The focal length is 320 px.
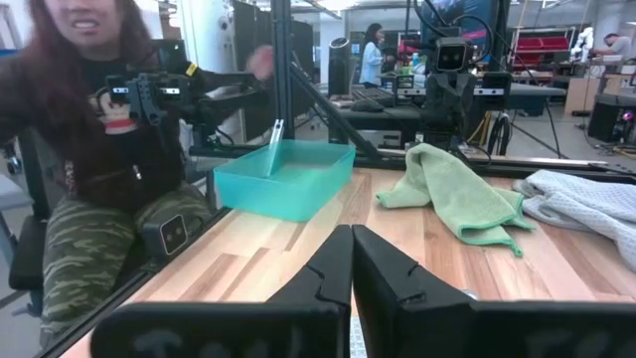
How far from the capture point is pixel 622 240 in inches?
15.86

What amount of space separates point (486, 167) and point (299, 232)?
468 mm

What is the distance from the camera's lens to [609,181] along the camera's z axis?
0.646 meters

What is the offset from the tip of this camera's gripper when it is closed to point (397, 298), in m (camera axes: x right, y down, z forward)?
(0.004, 0.004, -0.049)

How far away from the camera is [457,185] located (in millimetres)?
518

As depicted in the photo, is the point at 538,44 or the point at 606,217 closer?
the point at 606,217

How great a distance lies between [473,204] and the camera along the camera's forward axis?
0.489m

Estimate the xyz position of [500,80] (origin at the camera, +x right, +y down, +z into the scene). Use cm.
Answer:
(30.1, -16.8, 53.2)

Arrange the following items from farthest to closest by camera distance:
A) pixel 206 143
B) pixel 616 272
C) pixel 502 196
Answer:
pixel 206 143 → pixel 502 196 → pixel 616 272

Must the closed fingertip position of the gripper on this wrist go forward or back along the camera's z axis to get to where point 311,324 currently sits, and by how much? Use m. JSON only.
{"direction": "back", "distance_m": 0.074}

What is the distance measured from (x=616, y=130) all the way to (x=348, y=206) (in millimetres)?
4806

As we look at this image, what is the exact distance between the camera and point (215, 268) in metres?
0.403

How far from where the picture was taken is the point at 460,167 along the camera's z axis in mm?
524

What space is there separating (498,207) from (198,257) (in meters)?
0.436

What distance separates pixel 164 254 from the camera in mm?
402

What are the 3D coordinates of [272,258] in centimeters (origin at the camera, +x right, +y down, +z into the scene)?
(-6.1, 10.1, 42.2)

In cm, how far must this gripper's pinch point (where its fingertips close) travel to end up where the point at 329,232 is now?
38.0

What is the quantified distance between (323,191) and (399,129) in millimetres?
635

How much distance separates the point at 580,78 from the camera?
4310 millimetres

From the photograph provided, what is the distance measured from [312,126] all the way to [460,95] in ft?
1.533

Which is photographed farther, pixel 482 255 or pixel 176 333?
pixel 482 255

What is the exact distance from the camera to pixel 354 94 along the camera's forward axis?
149.7cm

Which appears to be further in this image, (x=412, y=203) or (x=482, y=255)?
(x=412, y=203)

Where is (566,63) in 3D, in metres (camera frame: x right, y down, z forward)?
(3.273, -1.562, 4.217)

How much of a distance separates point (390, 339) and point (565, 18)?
5.498m

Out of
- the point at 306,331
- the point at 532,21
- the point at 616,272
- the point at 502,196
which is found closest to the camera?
the point at 306,331

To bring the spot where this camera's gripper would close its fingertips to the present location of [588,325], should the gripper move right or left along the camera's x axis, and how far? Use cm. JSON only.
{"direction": "right", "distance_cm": 1.9}
